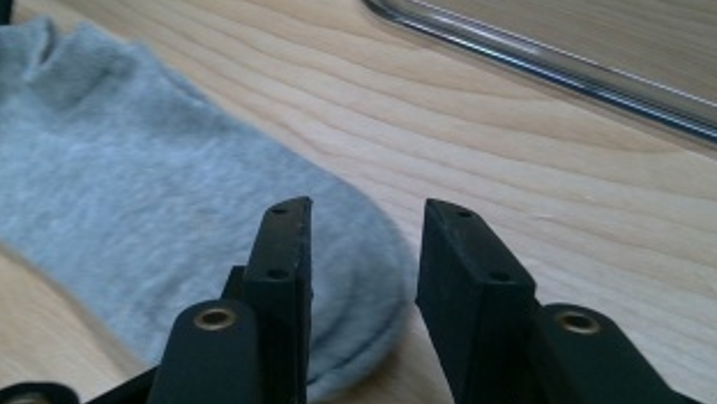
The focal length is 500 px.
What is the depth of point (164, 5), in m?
0.210
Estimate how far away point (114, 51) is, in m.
0.169
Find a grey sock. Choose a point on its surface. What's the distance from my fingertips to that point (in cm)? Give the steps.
Where the fingertips would meet: at (366, 253), depth: about 11.2 cm
Grey sock: at (91, 162), depth: about 16.3 cm
Forward = object depth - fingertip depth = 16.3 - 11.2 = 5.1 cm
Right of the fingertips: about -8.6 cm
Down from the fingertips: about -2.6 cm
Distance = sqrt(forward^2 + right^2 + down^2) = sqrt(5.1^2 + (-8.6)^2 + (-2.6)^2) = 10.3 cm
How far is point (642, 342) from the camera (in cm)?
11.8
